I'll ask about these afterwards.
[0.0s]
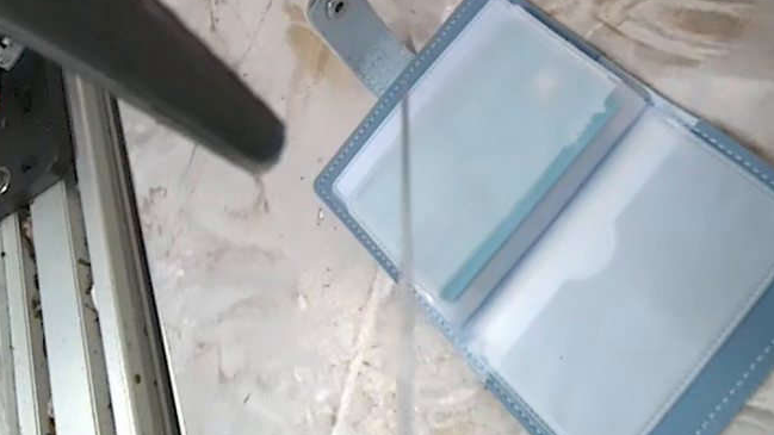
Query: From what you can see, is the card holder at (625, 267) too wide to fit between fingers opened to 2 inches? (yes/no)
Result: Yes
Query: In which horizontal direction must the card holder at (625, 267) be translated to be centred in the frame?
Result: Left
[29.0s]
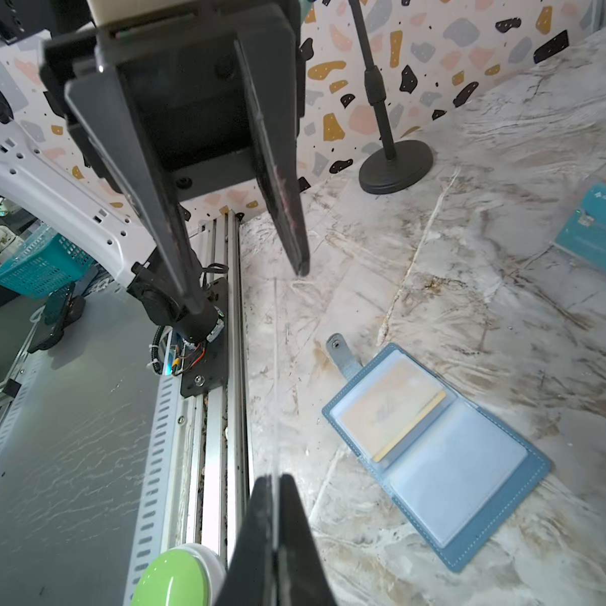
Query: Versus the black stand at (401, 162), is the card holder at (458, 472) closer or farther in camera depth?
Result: Closer
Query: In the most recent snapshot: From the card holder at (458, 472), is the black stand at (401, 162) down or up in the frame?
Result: Up
